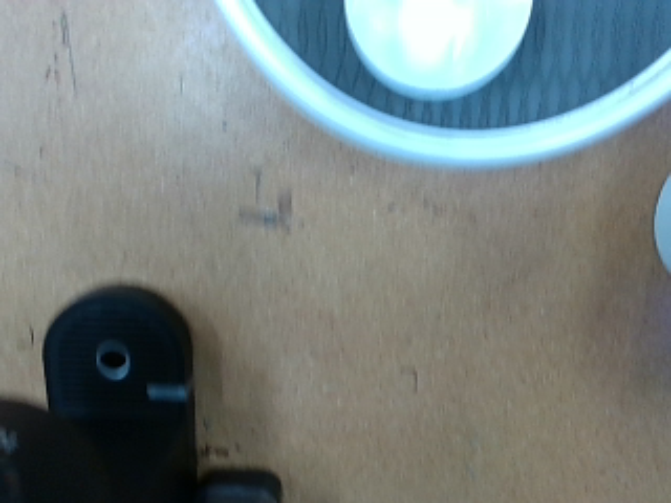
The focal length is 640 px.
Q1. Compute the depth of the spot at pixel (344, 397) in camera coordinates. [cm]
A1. 57.9 centimeters

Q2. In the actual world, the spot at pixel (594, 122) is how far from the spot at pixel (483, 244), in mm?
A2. 219 millimeters

